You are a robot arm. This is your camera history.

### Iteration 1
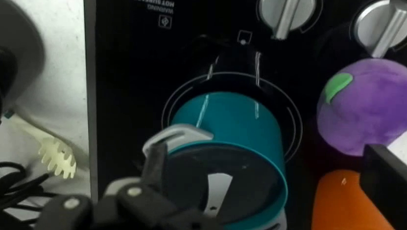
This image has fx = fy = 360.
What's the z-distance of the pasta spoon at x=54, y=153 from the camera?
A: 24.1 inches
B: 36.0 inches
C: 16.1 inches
C
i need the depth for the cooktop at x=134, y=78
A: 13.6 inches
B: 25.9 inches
A
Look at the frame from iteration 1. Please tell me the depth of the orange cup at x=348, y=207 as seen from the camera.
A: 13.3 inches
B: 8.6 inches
A

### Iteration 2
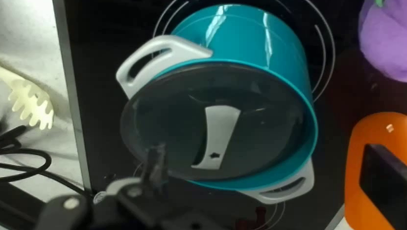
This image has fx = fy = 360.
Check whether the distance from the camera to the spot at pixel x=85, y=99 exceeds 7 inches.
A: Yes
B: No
A

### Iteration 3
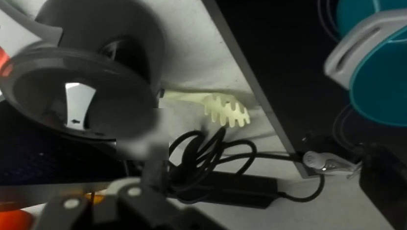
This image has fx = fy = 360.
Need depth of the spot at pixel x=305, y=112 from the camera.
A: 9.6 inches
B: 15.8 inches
B
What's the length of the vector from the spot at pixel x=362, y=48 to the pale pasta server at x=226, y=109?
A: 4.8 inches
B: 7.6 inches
B
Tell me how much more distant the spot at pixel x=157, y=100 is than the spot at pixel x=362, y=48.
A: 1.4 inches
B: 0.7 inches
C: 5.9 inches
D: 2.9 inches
D
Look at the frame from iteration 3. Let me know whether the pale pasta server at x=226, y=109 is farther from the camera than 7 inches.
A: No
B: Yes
B
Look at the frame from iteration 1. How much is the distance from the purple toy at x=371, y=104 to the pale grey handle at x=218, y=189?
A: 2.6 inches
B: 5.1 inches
B
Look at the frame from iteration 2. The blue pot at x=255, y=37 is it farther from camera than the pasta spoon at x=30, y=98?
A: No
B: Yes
A
